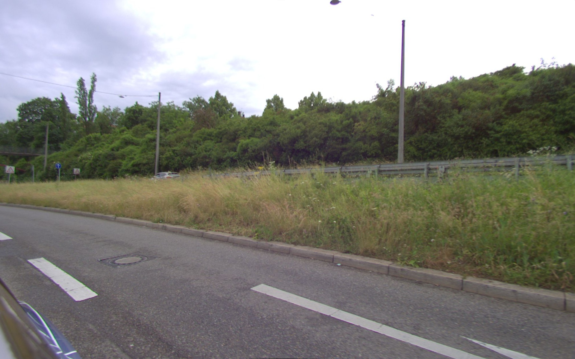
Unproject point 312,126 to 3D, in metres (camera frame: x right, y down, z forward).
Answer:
(2.84, -4.87, 28.50)

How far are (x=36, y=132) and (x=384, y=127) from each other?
8282cm

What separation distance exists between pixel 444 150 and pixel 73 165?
5732 cm

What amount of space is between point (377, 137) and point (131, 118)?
6526 centimetres

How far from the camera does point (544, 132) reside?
17.8m

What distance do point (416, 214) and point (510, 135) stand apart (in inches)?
690

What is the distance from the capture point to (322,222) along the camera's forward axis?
19.8 ft

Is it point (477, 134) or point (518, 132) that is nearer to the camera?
point (518, 132)

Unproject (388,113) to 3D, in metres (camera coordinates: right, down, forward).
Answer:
(8.95, -5.35, 25.29)

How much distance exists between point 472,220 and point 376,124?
67.9 ft

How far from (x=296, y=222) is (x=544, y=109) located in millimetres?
20230

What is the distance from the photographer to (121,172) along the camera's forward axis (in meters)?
43.1

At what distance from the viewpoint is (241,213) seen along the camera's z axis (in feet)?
28.0

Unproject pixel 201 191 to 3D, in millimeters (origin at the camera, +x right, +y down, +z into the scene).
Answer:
(-2998, 469, 10973)

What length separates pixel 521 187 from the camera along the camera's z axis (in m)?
5.19

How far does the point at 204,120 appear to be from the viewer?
43.8m

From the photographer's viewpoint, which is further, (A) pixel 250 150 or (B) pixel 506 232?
(A) pixel 250 150

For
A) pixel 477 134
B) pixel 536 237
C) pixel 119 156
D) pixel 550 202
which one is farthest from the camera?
pixel 119 156

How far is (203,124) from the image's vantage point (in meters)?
43.9

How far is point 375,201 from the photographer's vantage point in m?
6.51

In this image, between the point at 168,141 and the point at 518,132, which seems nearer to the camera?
the point at 518,132

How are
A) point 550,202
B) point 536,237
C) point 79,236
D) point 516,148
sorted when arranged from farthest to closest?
point 516,148 > point 79,236 > point 550,202 > point 536,237

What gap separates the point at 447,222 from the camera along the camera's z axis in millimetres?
4990
